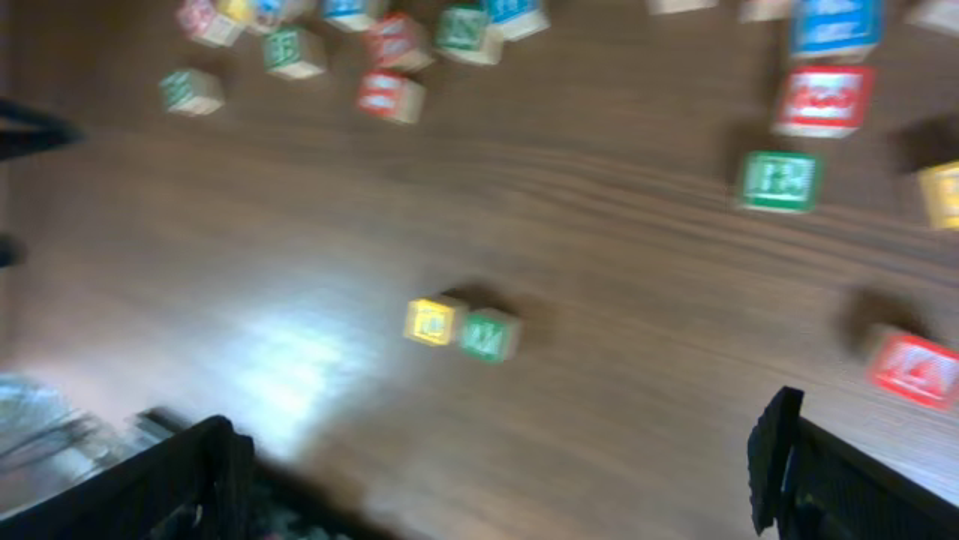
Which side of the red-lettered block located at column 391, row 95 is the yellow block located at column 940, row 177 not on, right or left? left
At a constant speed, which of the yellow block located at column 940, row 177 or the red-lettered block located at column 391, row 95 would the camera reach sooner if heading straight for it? the yellow block
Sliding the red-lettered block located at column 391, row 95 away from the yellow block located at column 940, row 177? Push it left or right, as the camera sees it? left
